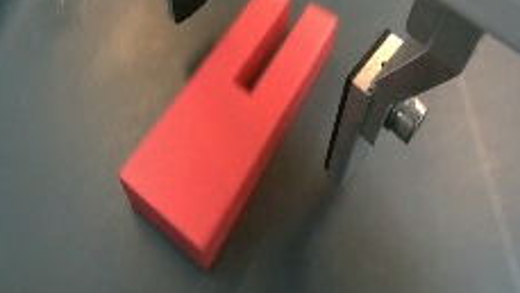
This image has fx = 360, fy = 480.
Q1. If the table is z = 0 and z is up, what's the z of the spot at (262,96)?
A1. 0.6 inches.

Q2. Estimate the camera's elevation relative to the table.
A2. 4.9 inches.

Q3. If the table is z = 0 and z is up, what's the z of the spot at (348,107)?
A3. 1.5 inches.

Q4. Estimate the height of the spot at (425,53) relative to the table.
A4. 2.4 inches.

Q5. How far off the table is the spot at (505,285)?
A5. 0.0 inches.

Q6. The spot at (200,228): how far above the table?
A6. 0.6 inches.

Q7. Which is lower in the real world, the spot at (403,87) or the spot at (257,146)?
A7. The spot at (257,146).

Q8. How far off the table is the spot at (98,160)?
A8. 0.0 inches.

